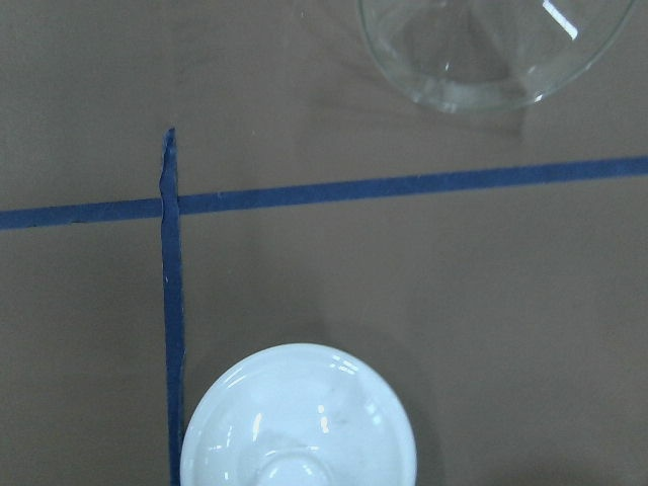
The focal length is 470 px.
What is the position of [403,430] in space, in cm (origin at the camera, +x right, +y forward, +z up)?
(3.6, 21.5, -8.5)

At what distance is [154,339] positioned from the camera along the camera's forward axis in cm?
23.5

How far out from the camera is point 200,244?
24.0cm

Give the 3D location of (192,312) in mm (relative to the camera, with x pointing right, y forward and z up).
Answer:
(-66, 237, -34)

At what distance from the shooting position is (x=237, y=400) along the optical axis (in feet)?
0.707

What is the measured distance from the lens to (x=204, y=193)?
0.242 m

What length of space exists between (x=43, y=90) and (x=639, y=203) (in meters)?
0.317

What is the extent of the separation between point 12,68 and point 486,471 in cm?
32.1

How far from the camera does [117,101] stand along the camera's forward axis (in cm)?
24.7

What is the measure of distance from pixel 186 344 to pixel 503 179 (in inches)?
7.16

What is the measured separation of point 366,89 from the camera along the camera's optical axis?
0.247 metres

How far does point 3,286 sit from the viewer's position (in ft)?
0.783

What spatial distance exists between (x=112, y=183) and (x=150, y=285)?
56mm

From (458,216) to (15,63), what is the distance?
248 millimetres

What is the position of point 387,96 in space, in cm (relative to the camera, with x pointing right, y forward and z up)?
(3.3, 24.7, 7.8)

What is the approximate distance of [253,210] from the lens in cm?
24.2

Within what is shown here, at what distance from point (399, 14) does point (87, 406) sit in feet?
0.843

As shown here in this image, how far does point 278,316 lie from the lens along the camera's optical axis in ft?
0.775
